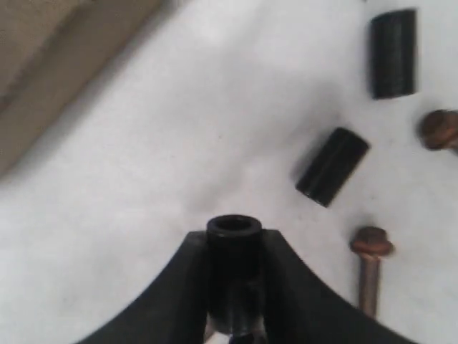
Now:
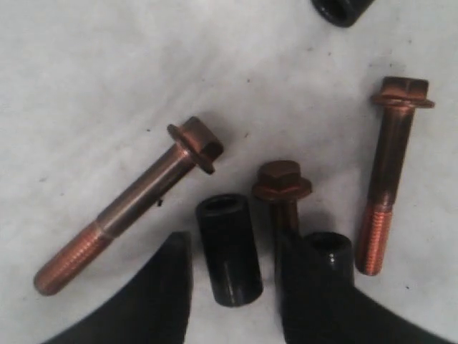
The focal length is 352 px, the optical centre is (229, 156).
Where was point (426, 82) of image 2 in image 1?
[383, 234]
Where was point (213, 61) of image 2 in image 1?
hidden
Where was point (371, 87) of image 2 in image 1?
[350, 235]
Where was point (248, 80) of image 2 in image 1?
hidden
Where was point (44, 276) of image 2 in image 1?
out of view
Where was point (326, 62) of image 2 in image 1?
[317, 226]
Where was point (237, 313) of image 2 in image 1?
out of view
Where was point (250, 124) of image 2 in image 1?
hidden
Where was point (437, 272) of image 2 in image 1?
out of view
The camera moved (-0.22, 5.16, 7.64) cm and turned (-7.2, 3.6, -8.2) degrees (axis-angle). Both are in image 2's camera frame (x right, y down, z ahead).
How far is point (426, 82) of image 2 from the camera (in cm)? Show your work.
Match in image 1: (383, 234)
Lens distortion: small
Without the rotation = (383, 234) rotated by (7.2, -3.6, 8.2) degrees = (345, 206)
Disparity in y = 206 - 82 = 124 px
Pixels from centre = 206 - 156 = 50 px
Depth = (focal length · move down - pixels from centre · move ahead) / disparity = (352 · 5.16 - 50 · 7.64) / 124 = (1816.32 - 382) / 124 = 1434.32 / 124 = 11.6 cm
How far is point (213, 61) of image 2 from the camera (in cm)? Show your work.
Match in image 1: hidden, so can't triangulate
Depth ≈ 11.5 cm
